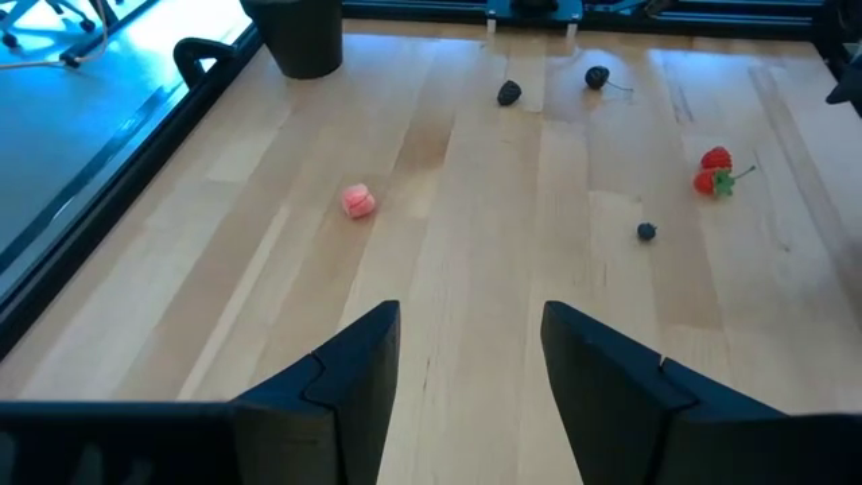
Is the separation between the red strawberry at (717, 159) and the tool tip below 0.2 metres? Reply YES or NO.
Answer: NO.
